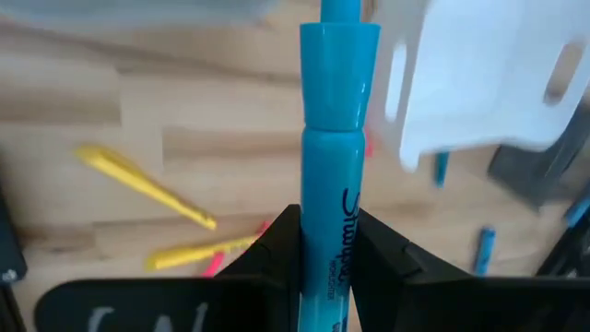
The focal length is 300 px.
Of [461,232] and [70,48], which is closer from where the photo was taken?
[70,48]

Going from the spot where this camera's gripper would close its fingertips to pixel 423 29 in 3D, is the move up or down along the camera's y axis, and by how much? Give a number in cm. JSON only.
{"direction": "up", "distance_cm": 11.1}

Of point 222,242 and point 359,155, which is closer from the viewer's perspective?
point 359,155

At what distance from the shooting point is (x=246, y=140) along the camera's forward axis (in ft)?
0.91

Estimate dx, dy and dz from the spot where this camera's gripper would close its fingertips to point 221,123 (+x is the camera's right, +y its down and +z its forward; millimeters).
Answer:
(-77, -59, 154)

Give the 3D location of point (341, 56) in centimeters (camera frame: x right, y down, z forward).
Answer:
(1.0, -2.5, 6.7)

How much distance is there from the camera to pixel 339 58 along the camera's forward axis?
67 mm

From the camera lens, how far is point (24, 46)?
0.20 m

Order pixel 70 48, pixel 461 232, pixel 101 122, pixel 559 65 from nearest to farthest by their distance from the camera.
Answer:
pixel 70 48, pixel 101 122, pixel 559 65, pixel 461 232

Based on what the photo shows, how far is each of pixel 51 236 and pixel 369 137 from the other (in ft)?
1.03

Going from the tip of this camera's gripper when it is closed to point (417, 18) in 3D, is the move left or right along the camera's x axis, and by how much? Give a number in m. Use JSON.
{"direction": "right", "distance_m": 0.070}

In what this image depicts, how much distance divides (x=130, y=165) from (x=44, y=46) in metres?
0.10

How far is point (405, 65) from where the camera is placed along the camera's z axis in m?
0.22

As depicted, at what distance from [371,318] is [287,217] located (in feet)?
0.12

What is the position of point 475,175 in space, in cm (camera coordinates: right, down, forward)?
(24.6, 1.0, 41.0)

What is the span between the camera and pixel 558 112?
0.961 feet

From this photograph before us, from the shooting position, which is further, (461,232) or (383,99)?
(461,232)

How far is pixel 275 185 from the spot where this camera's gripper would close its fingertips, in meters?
0.20

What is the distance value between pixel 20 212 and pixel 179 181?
0.411 feet

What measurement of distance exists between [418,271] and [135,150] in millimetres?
252

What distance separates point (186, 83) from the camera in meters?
0.24

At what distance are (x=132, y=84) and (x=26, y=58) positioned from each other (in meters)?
0.06

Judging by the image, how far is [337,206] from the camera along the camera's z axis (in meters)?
0.08

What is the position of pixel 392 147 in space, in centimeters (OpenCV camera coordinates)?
(7.9, -1.8, 24.7)

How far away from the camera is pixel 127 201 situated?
0.879ft

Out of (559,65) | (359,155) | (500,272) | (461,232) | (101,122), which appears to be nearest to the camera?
(359,155)

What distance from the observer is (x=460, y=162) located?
1.273 feet
